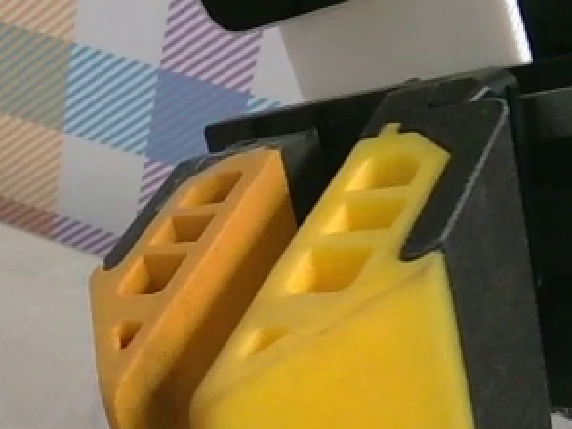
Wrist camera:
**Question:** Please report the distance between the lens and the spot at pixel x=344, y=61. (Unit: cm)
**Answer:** ~16.3 cm.

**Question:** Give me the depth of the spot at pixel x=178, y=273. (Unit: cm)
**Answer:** ~12.1 cm.

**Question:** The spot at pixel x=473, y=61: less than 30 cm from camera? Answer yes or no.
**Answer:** Yes.

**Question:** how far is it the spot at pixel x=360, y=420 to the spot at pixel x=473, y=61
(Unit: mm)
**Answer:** ~84 mm.

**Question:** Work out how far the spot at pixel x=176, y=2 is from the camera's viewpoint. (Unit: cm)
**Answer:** ~69.0 cm.

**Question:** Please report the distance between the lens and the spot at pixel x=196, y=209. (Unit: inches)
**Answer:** ~5.4 in.

